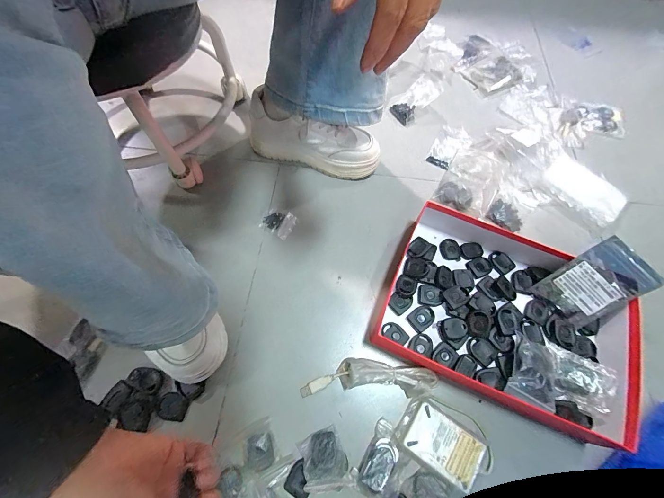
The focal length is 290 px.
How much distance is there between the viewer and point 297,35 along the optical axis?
0.364 m

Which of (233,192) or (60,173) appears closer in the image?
(60,173)

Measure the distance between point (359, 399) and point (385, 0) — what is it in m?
0.417

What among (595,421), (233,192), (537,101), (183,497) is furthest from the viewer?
(537,101)

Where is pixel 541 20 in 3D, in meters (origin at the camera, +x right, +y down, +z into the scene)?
(0.590, -0.643, 0.809)

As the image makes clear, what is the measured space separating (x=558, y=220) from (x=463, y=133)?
23.9 cm

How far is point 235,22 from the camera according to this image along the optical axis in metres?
0.768

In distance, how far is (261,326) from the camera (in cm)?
43.2

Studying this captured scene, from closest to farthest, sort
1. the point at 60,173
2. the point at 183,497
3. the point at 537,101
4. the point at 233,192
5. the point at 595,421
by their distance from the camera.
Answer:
the point at 60,173, the point at 183,497, the point at 595,421, the point at 233,192, the point at 537,101

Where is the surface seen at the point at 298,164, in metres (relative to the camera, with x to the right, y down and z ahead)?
(-0.066, -0.165, 0.565)

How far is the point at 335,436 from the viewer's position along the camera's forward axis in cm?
36.7

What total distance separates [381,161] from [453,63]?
0.349 m

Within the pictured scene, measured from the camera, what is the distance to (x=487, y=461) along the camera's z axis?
359mm

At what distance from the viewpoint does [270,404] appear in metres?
0.391

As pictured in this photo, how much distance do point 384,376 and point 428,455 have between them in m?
0.101

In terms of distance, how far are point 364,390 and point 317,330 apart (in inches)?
4.18

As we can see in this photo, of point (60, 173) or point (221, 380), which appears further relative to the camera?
point (221, 380)

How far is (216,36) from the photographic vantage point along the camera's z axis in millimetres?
491

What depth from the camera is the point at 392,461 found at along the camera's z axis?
35.6cm

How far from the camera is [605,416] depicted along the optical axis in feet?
1.193

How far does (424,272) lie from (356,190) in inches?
7.76

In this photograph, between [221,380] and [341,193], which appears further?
[341,193]

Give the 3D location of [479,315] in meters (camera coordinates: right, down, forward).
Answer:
(0.216, 0.098, 0.420)
